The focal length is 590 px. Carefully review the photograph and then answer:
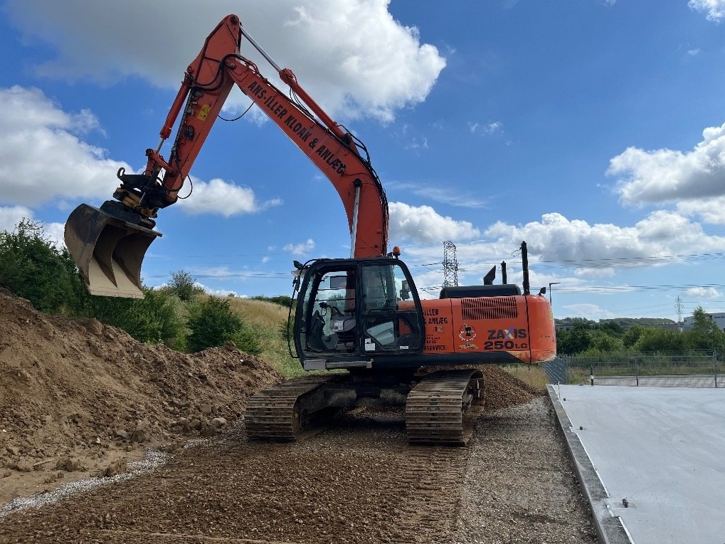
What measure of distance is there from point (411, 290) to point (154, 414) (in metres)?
4.25

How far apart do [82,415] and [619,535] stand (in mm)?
6719

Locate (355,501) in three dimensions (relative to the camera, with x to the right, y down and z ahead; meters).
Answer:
(-0.06, 1.87, 4.83)

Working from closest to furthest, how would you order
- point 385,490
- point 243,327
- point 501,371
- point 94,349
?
point 385,490 → point 94,349 → point 501,371 → point 243,327

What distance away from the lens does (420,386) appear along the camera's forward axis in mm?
8052

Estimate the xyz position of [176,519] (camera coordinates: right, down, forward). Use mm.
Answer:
(-1395, 1851, 4440)

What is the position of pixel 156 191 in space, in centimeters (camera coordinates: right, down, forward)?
(-313, -122, 904)

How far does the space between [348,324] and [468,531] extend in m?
4.29

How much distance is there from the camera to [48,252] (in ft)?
44.3

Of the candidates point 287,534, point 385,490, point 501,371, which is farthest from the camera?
point 501,371

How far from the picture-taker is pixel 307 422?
8662mm

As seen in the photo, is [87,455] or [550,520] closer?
[550,520]

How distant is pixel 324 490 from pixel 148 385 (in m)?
5.71

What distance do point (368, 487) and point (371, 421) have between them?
455 centimetres

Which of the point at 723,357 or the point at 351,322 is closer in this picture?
the point at 351,322

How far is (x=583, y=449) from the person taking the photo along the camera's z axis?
670 cm

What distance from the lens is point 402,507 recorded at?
15.8 ft

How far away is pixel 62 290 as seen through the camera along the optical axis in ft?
43.5

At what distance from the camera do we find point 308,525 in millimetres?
4283

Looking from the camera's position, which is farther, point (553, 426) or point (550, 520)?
point (553, 426)

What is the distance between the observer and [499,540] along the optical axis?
4099mm

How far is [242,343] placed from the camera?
1800 centimetres

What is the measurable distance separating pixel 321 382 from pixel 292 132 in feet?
13.0
